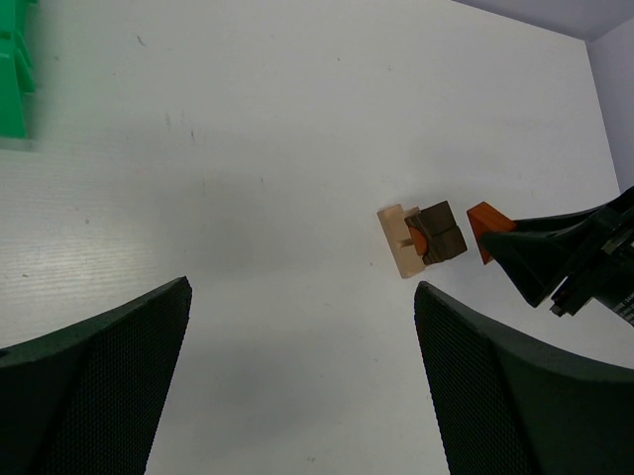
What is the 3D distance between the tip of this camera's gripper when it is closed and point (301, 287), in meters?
0.283

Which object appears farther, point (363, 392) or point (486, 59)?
point (486, 59)

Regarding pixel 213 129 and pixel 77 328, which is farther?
pixel 213 129

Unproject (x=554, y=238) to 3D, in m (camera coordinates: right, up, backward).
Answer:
(0.185, 0.001, -0.298)

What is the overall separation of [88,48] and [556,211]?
0.701 meters

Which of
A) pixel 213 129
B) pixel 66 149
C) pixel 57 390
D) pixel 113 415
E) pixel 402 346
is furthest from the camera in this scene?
pixel 402 346

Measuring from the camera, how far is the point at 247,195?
1.381ft

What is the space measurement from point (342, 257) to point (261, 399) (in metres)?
0.178

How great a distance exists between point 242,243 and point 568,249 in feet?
0.964

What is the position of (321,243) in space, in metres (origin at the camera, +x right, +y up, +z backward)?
(0.007, -0.005, -0.450)

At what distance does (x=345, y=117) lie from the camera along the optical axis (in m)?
0.494

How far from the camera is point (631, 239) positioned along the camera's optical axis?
0.851 ft

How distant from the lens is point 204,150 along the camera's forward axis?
40.9 cm

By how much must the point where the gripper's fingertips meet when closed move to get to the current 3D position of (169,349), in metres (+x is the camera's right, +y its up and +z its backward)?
(-0.043, -0.019, 0.020)

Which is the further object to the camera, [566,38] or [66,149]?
[566,38]

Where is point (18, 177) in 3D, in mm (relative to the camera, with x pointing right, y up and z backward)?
(-259, 55, -334)

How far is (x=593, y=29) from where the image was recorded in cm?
76.4

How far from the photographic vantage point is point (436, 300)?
121mm

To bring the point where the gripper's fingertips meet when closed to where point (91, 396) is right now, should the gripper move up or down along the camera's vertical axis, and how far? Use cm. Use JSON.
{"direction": "down", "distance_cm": 1.7}

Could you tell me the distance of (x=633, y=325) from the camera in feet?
0.925

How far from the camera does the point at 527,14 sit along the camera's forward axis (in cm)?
69.0

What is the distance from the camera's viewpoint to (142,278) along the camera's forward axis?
36.3cm

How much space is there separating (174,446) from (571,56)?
92.8 cm

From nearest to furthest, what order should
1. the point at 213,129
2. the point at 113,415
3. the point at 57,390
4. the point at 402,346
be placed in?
the point at 57,390 < the point at 113,415 < the point at 213,129 < the point at 402,346

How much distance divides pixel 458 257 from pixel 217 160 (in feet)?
1.130

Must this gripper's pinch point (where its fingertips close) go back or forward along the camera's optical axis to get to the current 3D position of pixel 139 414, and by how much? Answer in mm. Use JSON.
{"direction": "back", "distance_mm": 42}

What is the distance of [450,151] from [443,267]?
0.569ft
